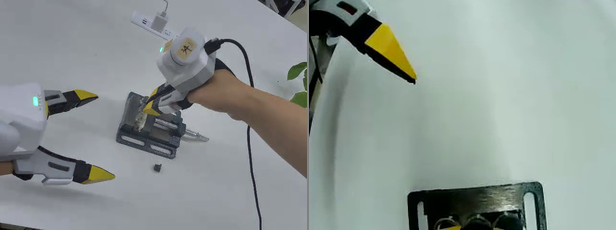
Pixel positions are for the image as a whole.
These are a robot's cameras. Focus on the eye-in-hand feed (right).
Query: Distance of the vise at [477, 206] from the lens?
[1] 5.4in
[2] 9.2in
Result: 1
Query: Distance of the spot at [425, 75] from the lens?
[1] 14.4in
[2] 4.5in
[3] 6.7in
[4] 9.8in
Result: 4
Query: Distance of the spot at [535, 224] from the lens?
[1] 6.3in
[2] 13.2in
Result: 1
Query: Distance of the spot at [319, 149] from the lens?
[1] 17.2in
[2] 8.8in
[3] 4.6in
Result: 2
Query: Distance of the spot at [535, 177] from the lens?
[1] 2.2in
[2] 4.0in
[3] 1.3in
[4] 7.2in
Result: 4
